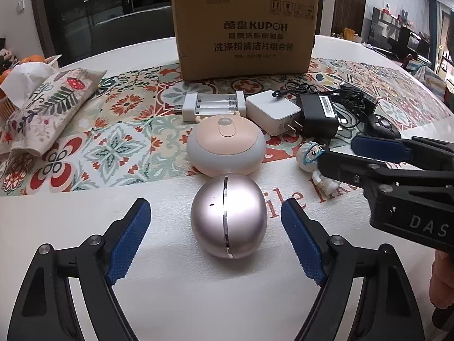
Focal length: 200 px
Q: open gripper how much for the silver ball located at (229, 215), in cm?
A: 4.9 cm
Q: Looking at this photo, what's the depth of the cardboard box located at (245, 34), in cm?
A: 24.8 cm
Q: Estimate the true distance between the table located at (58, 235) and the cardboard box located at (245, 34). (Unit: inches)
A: 13.1 in
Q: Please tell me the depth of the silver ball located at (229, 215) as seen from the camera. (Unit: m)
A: 0.112 m
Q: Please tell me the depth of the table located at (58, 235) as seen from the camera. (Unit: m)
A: 0.123 m
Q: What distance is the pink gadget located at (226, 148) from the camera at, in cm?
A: 15.2 cm
